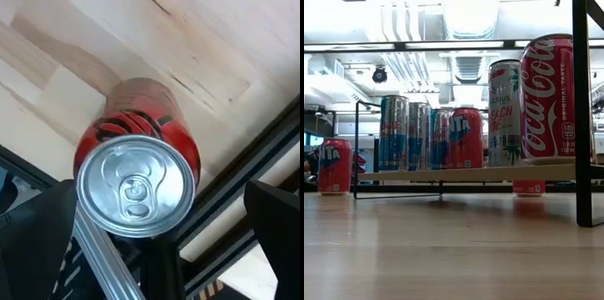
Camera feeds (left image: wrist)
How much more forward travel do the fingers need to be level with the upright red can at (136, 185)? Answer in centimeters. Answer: 1.4 cm
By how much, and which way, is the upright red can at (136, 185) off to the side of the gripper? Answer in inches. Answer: 0.5 in left
